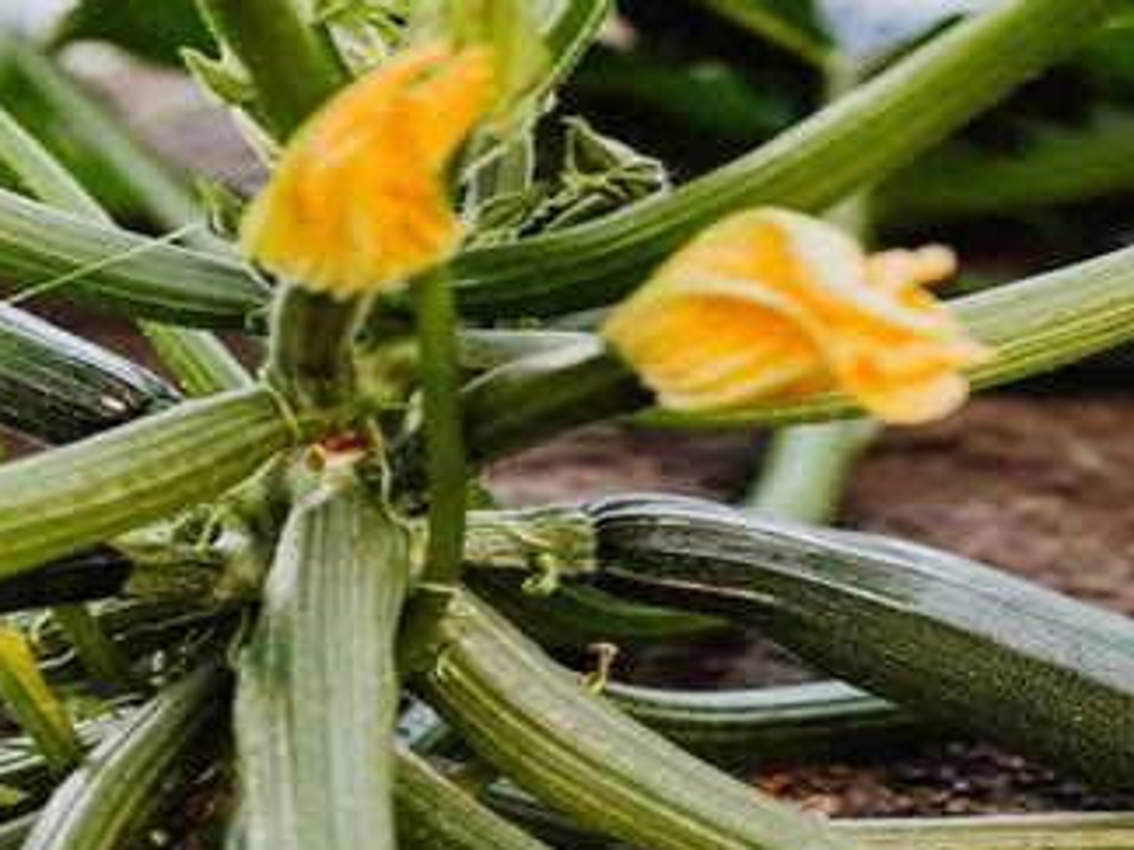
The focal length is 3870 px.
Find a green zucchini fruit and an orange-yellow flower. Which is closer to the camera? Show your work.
Green zucchini fruit: pixel (981, 652), depth ≈ 95.3 cm
Orange-yellow flower: pixel (796, 323), depth ≈ 75.5 cm
Depths: 75.5 < 95.3
Closer to the camera: orange-yellow flower
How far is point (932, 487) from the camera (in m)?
1.363
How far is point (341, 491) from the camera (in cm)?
86.7
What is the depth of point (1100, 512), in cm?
133.9
